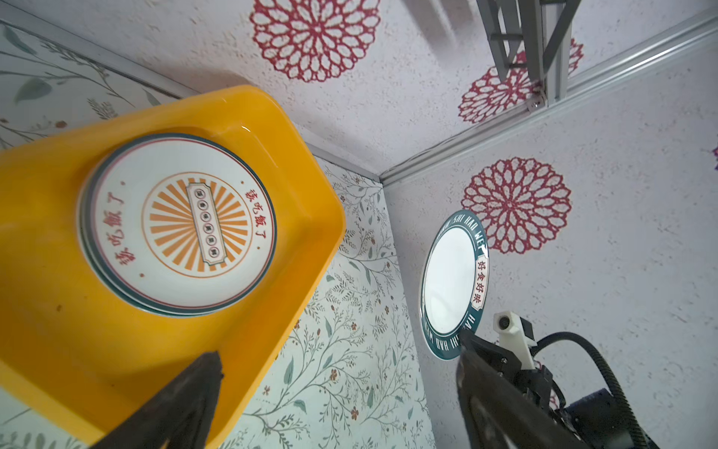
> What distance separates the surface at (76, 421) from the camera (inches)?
The camera is 6.0 inches from the surface at (76, 421).
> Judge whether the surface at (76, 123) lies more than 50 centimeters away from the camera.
No.
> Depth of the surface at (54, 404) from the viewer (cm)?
That's 14.9 centimeters.
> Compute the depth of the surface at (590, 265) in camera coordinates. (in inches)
It's roughly 19.2 inches from the lens.
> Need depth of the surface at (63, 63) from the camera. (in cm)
25.6 centimeters from the camera.
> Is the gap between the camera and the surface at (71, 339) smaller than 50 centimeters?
Yes.
